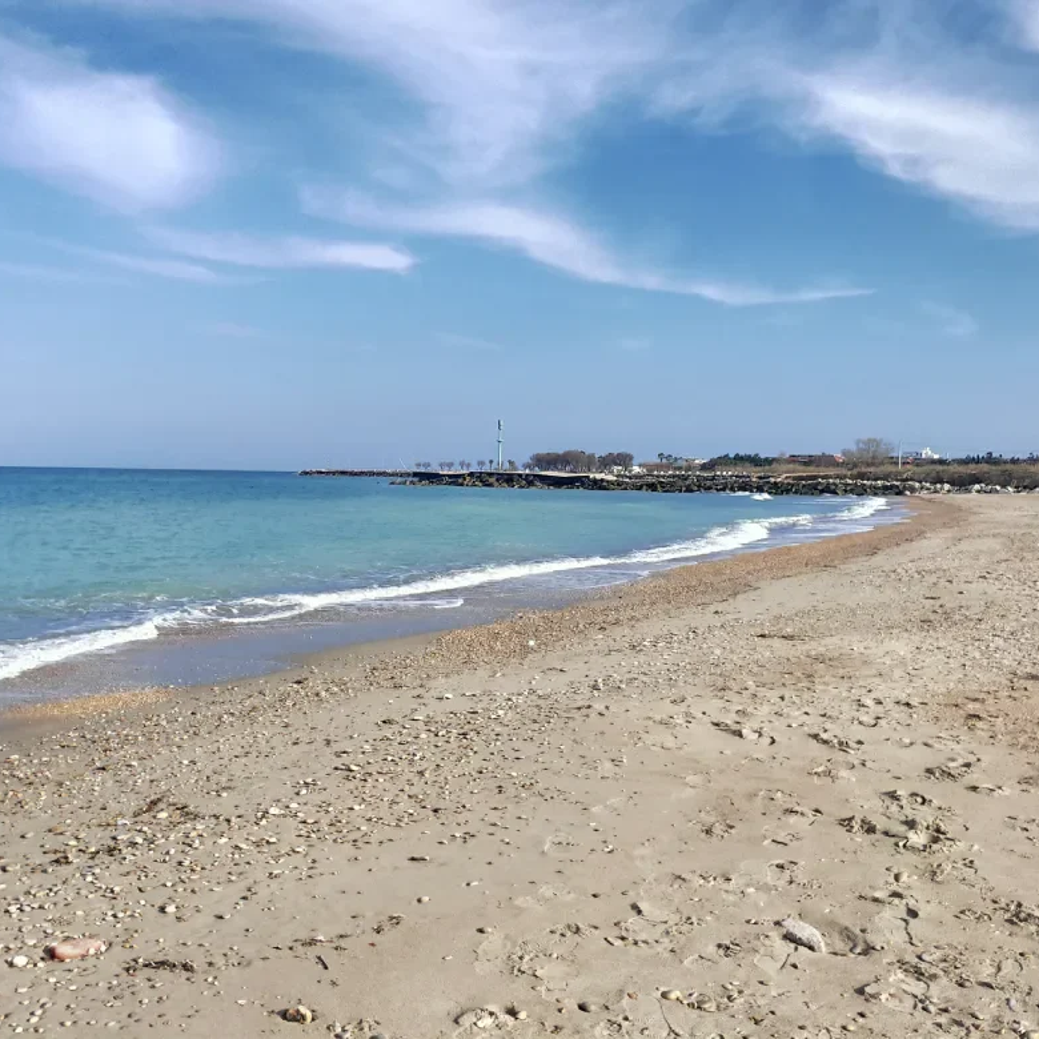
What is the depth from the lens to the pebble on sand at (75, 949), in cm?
430.9
